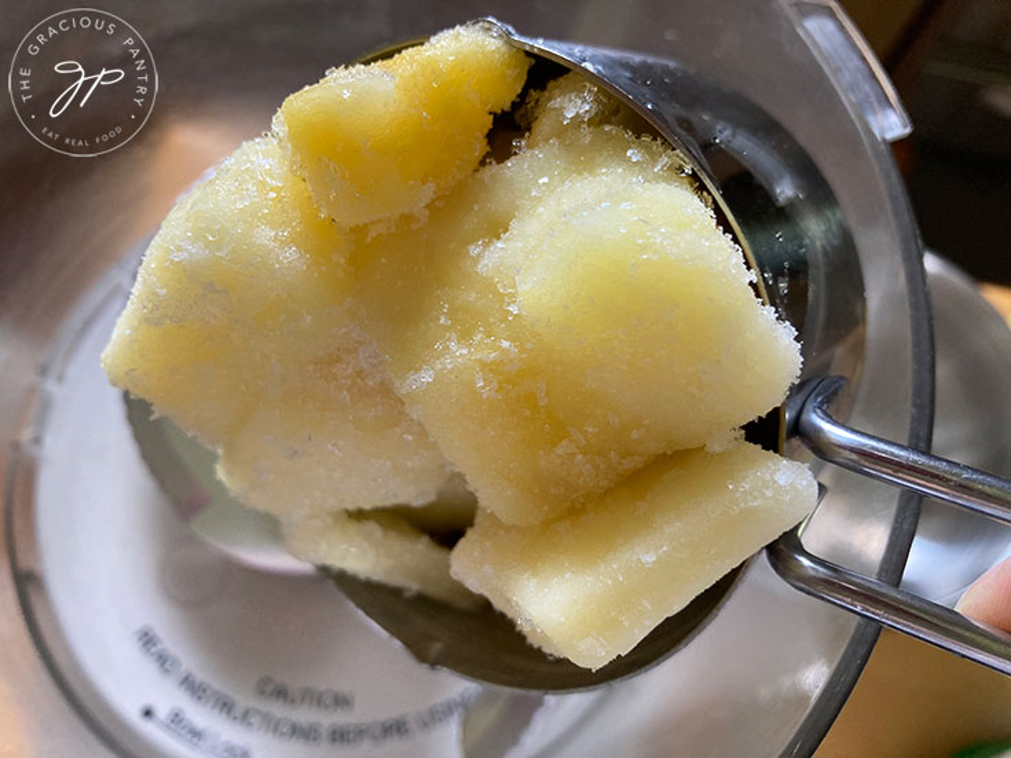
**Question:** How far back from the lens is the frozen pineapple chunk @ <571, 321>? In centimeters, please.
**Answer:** Approx. 11.3 cm

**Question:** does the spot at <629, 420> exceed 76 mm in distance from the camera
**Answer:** Yes

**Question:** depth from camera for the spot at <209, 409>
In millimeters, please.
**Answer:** Approx. 137 mm

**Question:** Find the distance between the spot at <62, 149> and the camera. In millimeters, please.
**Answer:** Approx. 164 mm

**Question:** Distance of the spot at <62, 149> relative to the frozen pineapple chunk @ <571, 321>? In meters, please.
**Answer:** Approx. 0.084 m

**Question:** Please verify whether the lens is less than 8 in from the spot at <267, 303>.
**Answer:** Yes

